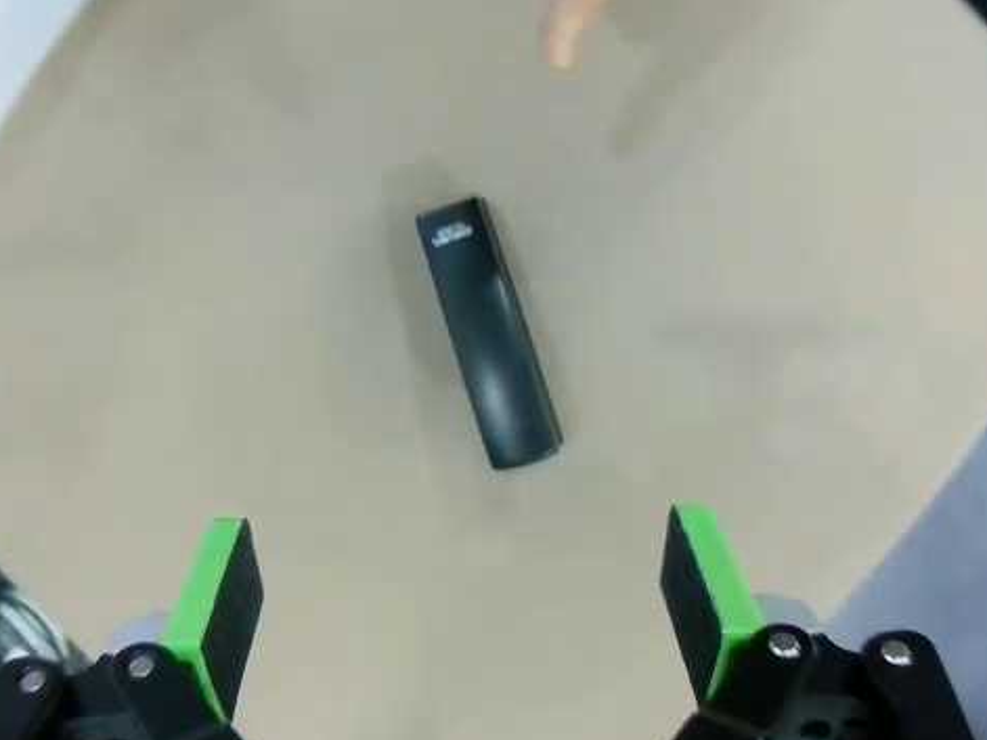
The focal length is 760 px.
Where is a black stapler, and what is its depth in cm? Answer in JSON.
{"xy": [487, 334], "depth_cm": 29.9}
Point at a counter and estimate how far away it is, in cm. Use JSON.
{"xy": [198, 338], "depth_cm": 36.2}
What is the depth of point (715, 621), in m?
0.101
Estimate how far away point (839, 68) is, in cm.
32.4
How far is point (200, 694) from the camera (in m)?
0.088
